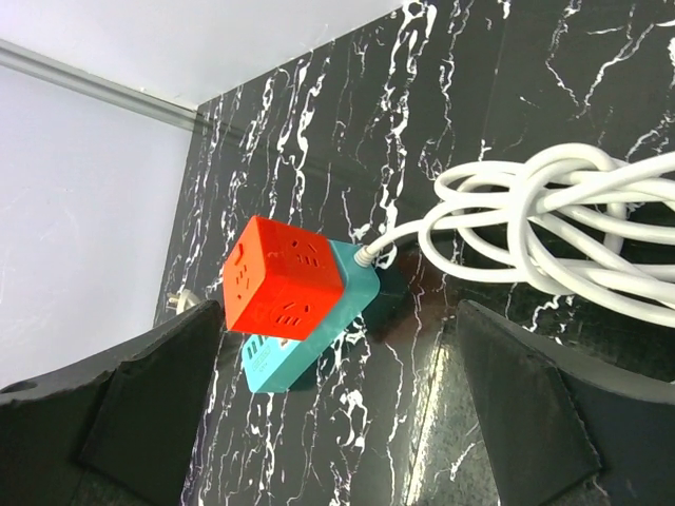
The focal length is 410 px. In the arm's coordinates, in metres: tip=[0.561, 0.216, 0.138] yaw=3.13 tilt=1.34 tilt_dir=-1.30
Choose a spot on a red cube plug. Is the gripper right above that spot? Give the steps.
Red cube plug: at (282, 281)
Going straight down, the gripper lands at: (508, 340)
Gap right in the image ≈ -0.094 m
Gap up in the image ≈ 0.039 m
Image right, in the arm's axes = (cos(yaw), sin(yaw)) = (cos(3.13), sin(3.13)) = (-1.000, 0.012)
Image up, in the arm's axes = (-sin(yaw), cos(yaw)) = (-0.012, -1.000)
Move = gap right × image right + gap up × image up = -0.094 × (-1.000, 0.012) + 0.039 × (-0.012, -1.000) = (0.094, -0.040) m
Target = tip + move = (0.561, 0.216) + (0.094, -0.040) = (0.655, 0.176) m
Distance to move = √(0.094² + (-0.040)²) = 0.102 m
Lined up (within 0.02 m)? 0.102 ≥ 0.02, so no
